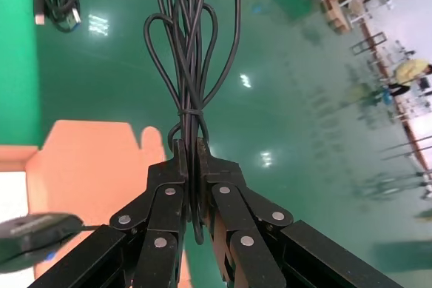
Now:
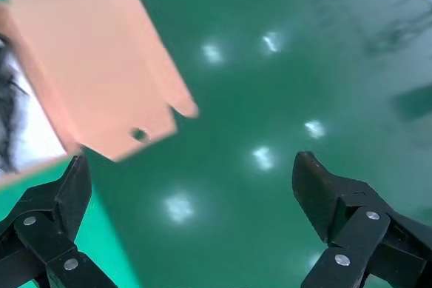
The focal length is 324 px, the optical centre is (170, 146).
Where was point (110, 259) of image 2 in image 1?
out of view
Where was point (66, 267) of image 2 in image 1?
on the gripper
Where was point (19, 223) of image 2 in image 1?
on the gripper
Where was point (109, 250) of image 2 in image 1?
out of view
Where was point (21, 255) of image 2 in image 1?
on the gripper
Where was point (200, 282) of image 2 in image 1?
out of view
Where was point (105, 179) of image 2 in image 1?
out of view
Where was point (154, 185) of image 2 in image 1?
out of view
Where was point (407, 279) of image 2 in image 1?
on the gripper
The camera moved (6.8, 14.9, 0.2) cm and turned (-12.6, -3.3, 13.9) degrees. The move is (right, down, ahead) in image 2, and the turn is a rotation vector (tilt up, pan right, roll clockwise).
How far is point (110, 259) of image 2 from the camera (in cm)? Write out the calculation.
In image 1: out of view, so can't triangulate
Estimated depth ≈ 48.8 cm
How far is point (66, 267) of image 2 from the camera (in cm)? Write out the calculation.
In image 1: it moves with the camera, so can't triangulate
Estimated depth ≈ 8.1 cm
